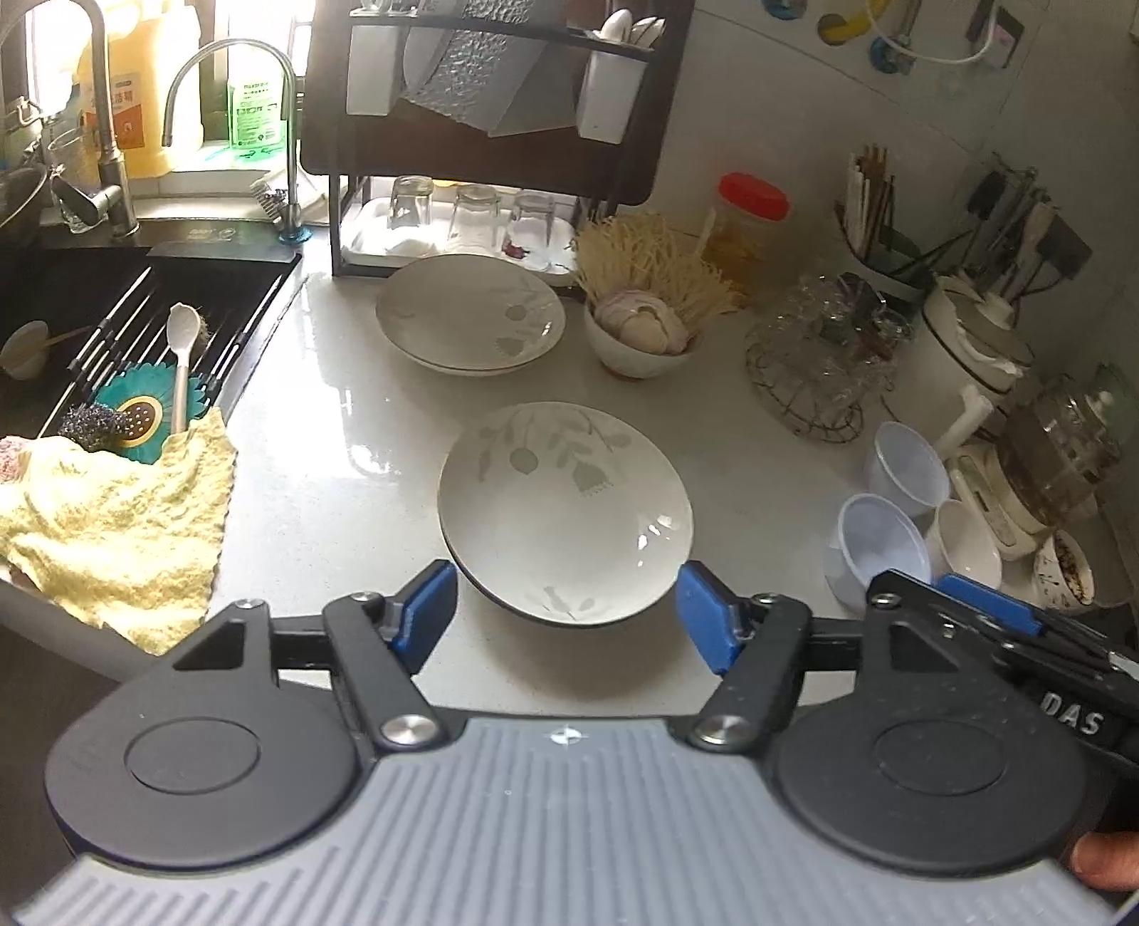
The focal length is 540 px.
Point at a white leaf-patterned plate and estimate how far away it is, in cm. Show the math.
Pixel: (562, 506)
Edges: (439, 480), (691, 549)
Size in the image = √((691 − 439)² + (549 − 480)²) = 261 px
Real size ≈ 18.7 cm
Distance from the camera = focal length × real size / size in the image = 540 × 18.7 / 261 = 38.7 cm
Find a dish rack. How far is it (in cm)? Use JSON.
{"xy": [491, 142], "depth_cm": 49.1}
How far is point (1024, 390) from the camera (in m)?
0.69
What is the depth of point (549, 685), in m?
0.33
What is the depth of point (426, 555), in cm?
36.3
